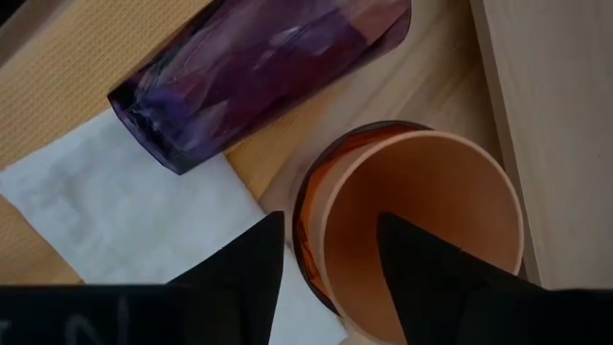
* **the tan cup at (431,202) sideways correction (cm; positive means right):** 4.9
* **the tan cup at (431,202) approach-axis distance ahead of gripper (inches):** 1.5
